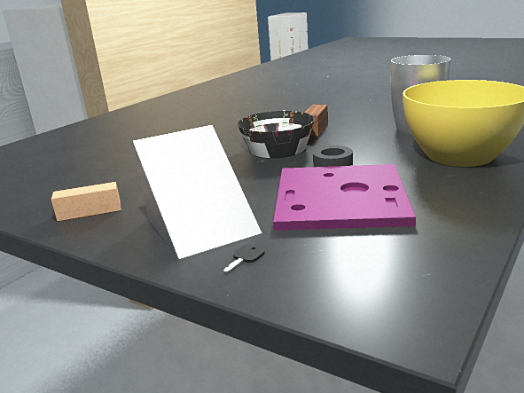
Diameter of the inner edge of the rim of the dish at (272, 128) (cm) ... 11
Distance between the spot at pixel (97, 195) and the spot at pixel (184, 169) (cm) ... 12
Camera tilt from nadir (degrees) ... 67
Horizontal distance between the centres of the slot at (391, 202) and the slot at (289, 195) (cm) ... 11
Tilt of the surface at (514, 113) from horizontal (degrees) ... 83
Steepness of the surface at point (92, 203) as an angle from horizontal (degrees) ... 90
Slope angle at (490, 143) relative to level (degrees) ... 65
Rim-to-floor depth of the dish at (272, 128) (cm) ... 4
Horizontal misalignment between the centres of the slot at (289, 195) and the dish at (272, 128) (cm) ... 20
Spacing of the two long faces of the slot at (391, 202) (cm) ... 1
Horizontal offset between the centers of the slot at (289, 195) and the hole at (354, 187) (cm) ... 8
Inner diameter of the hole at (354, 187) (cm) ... 3
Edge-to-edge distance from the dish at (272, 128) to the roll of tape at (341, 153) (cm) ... 4
